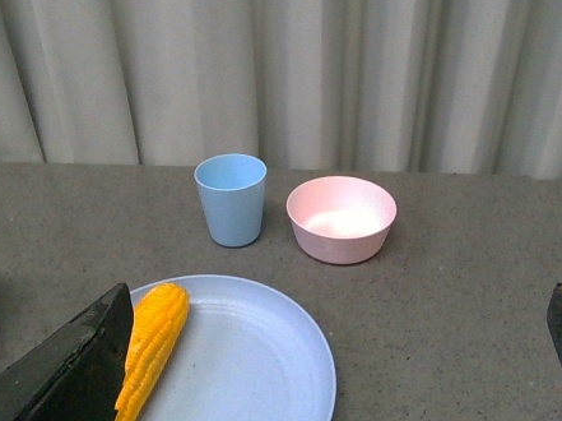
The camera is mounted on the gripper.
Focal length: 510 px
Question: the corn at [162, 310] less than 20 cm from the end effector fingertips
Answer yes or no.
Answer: no

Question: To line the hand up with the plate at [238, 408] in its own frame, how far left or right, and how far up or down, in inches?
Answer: 1.8 to the left and 10.8 down

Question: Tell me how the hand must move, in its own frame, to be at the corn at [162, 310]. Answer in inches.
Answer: 4.5 to the left, 9.2 down and 9.3 forward

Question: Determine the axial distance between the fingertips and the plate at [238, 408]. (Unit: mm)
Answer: 173

